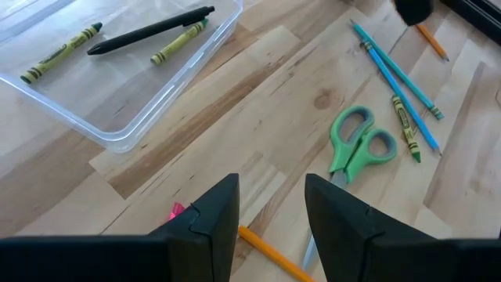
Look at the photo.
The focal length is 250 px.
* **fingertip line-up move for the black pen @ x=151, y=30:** left by 117 mm and up by 76 mm
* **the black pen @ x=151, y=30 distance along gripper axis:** 192 mm
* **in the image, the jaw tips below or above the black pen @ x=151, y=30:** below
